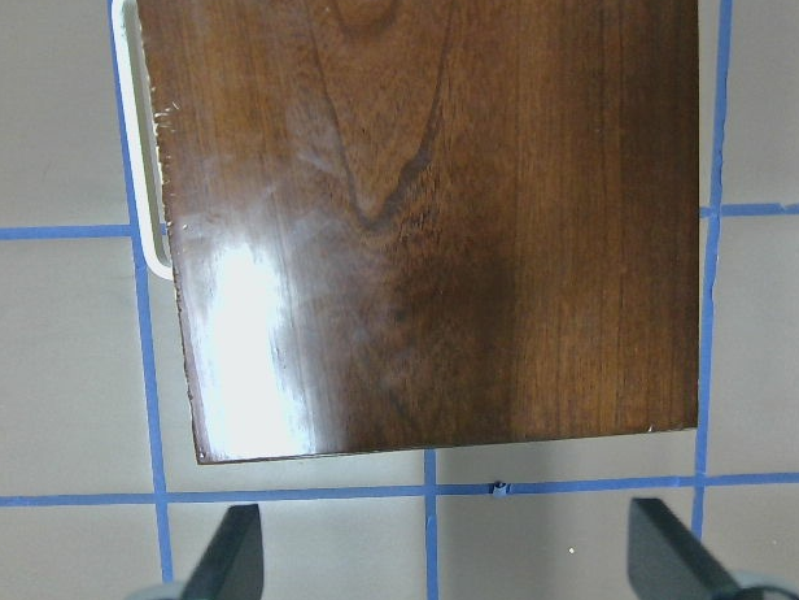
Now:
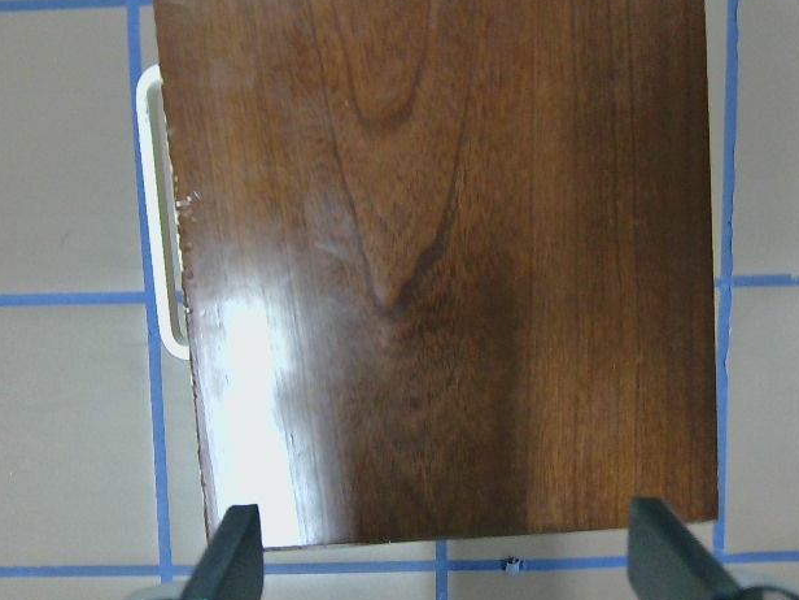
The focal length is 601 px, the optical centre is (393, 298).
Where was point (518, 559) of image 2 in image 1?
[505, 483]
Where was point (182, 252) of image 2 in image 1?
[162, 165]
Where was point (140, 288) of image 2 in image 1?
[125, 221]
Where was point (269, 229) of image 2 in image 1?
[250, 140]
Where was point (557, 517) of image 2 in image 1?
[539, 425]
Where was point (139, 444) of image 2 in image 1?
[131, 376]
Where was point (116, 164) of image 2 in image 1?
[95, 92]
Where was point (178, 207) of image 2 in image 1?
[156, 118]
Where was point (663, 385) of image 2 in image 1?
[645, 295]
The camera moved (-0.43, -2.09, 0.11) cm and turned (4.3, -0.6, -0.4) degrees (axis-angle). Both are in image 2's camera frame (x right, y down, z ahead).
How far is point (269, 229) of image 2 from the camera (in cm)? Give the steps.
In image 1: (250, 140)
Lens distortion: small
Without the rotation = (250, 140) rotated by (-4.3, 0.6, 0.4) degrees = (260, 187)
Shift in y = 187 - 229 = -42 px
Pixels from centre = 187 - 298 = -111 px
Depth = (focal length * move down - pixels from centre * move ahead) / shift = (601 * (-2.09) - (-111) * 0.11) / (-42) = (-1256.09 - (-12.21)) / (-42) = -1243.88 / (-42) = 29.6 cm
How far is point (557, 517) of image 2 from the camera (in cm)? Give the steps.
In image 1: (539, 425)
Lens distortion: small
Without the rotation = (539, 425) rotated by (-4.3, 0.6, 0.4) degrees = (547, 474)
Shift in y = 474 - 517 = -43 px
Pixels from centre = 474 - 298 = 176 px
Depth = (focal length * move down - pixels from centre * move ahead) / shift = (601 * (-2.09) - 176 * 0.11) / (-43) = (-1256.09 - 19.36) / (-43) = -1275.45 / (-43) = 29.7 cm
